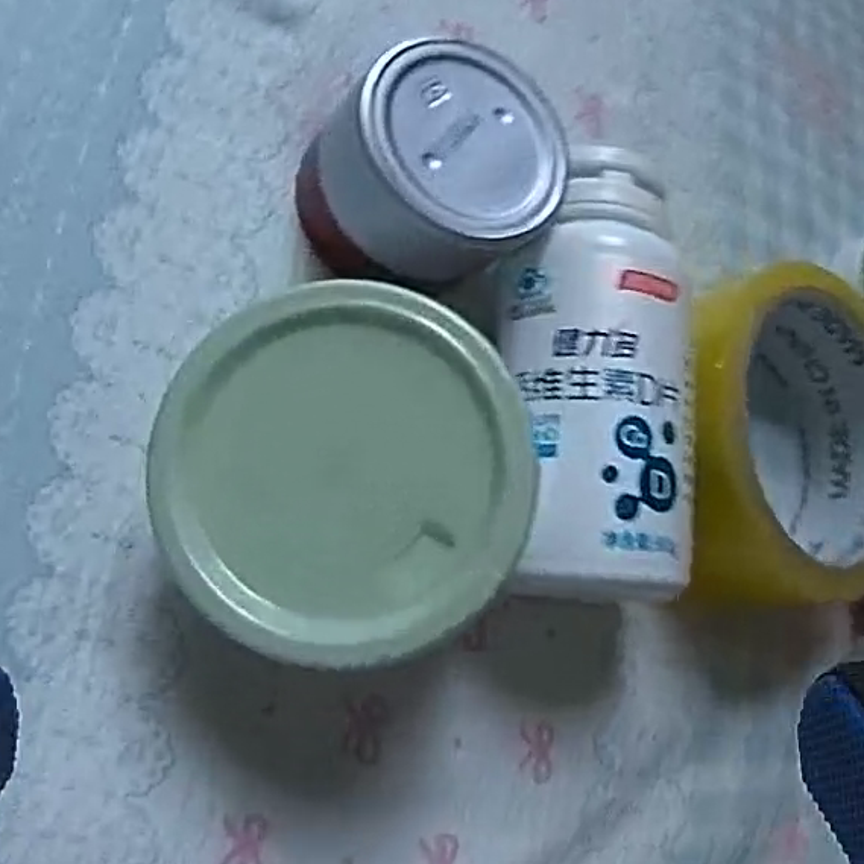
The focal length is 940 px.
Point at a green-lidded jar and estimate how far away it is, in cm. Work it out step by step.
Location: (345, 472)
Edges: (145, 475), (536, 475)
Span in the image = 536 - 145 = 391 px
Physical span: about 5.8 cm
Depth = focal length * physical span / span in the image = 940 * 5.8 / 391 = 13.9 cm
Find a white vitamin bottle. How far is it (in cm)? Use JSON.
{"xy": [603, 397], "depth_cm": 17.3}
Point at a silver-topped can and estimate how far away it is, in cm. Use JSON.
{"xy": [451, 161], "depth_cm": 17.4}
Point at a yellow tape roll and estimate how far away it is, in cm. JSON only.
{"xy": [808, 435], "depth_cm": 25.7}
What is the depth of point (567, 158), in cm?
18.7
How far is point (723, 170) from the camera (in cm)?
26.5
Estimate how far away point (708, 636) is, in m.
0.22
